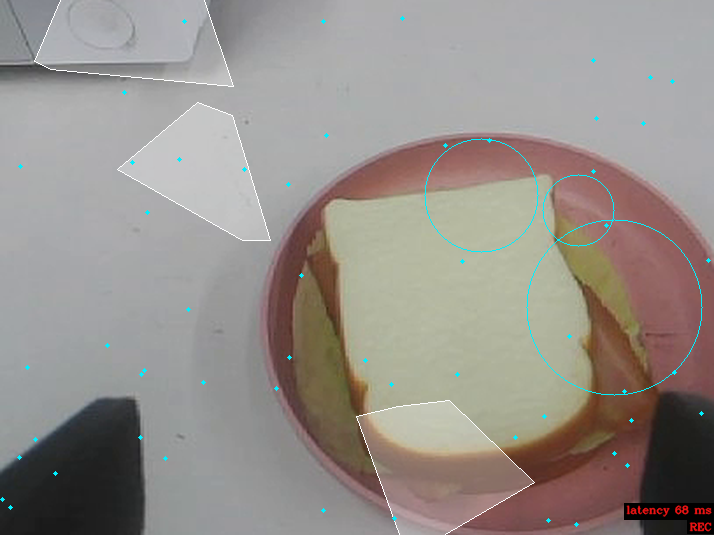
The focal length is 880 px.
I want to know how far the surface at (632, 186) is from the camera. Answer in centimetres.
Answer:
41.8
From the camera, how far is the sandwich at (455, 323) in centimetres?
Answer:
34.9
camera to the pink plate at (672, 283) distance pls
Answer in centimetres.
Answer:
40.2
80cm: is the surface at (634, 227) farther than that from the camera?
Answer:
No.
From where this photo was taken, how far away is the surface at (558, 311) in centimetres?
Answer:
34.8
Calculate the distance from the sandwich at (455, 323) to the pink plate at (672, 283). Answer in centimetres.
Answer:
12.0
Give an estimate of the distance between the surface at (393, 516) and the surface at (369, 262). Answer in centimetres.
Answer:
10.3
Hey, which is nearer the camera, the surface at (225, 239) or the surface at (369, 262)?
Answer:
surface at (369, 262)
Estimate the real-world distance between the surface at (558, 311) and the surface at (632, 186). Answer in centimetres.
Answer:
10.5
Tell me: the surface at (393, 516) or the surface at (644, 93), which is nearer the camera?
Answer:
surface at (393, 516)
